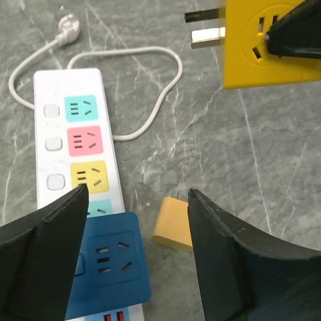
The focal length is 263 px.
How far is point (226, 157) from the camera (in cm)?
33.3
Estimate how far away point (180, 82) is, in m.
0.38
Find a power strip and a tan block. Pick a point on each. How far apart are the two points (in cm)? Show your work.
Power strip: at (62, 134), depth ≈ 27.1 cm
Tan block: at (172, 232), depth ≈ 24.8 cm
Gap across the image ≈ 14.8 cm
Depth gap = 27.1 − 24.8 = 2.3 cm
Straight-line distance = √(gap across the image² + depth gap²) = √(14.8² + 2.3²) = 15.0 cm
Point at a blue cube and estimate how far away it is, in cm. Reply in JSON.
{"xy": [112, 264], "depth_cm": 16.8}
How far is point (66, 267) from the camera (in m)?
0.11
